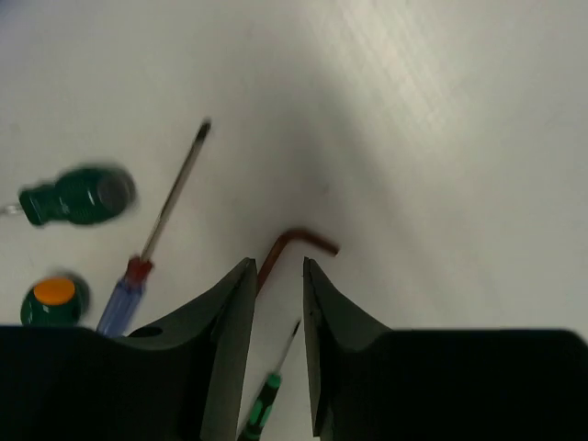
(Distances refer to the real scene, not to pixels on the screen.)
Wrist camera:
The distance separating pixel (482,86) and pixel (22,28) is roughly 25.3 centimeters.
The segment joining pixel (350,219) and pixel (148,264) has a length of 13.6 centimeters.
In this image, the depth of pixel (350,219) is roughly 21.3 centimeters.
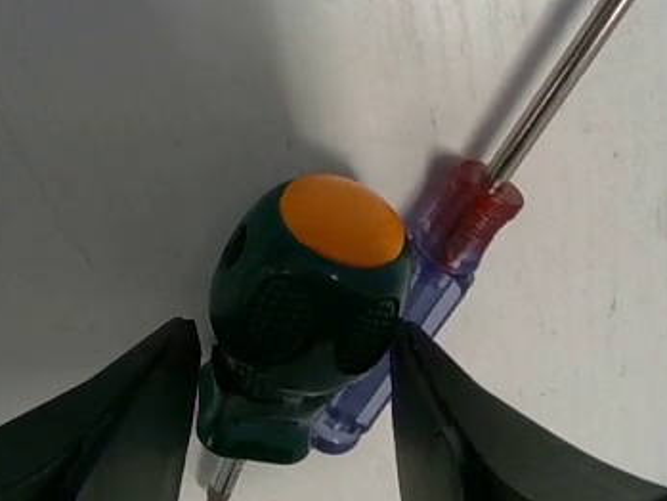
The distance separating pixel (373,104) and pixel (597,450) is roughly 12.5 centimeters.
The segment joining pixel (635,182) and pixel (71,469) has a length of 12.5 centimeters.
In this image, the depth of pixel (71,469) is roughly 7.8 centimeters.
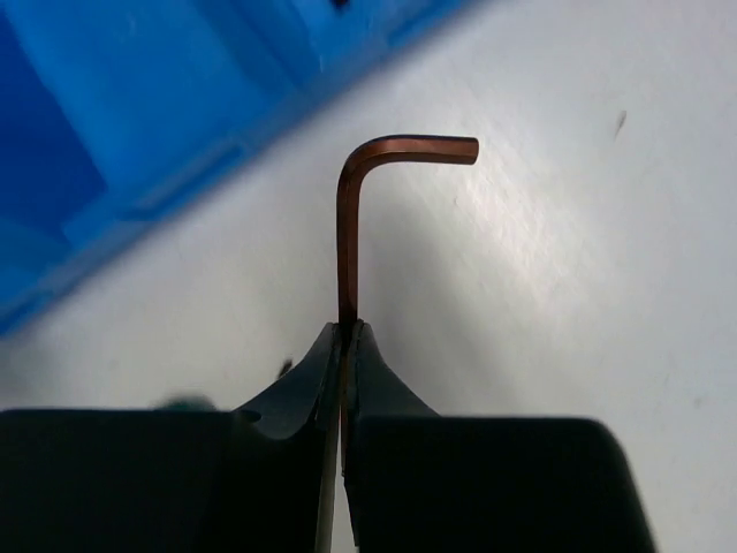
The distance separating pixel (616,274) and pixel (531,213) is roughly 5.5 centimeters.
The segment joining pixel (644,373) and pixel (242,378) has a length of 22.9 centimeters.
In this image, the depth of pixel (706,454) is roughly 23.8 centimeters.
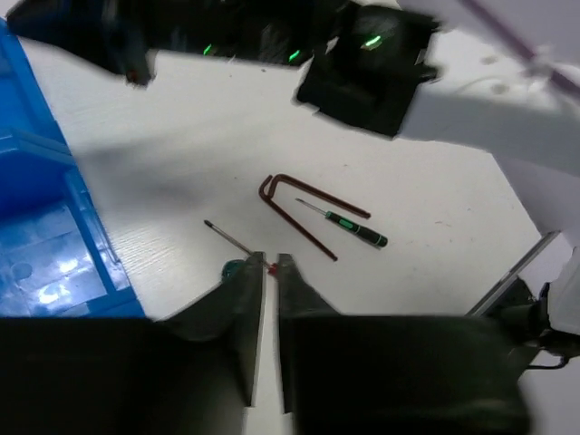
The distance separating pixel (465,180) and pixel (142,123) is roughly 55.2 centimeters.
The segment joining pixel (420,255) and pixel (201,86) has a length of 41.0 centimeters.
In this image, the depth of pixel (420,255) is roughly 55.4 centimeters.
